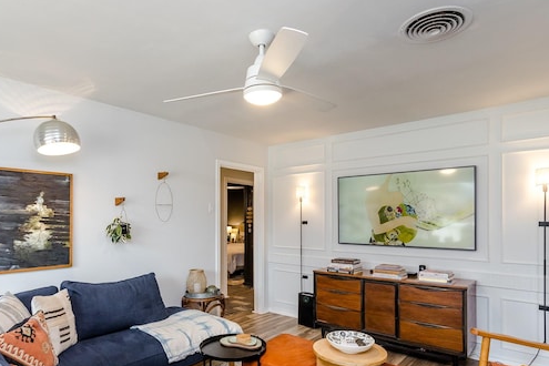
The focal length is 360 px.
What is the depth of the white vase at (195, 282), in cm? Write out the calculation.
Opposite edges: (196, 268), (196, 294)
Actual span ≈ 28.0 cm
Span in the image = 294 - 268 = 26 px
Distance = focal length · actual span / span in the image = 360 · 28.0 / 26 = 387.7 cm
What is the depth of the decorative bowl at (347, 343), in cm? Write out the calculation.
Opposite edges: (328, 342), (375, 342)
Actual span ≈ 28.3 cm
Span in the image = 375 - 328 = 47 px
Distance = focal length · actual span / span in the image = 360 · 28.3 / 47 = 216.8 cm
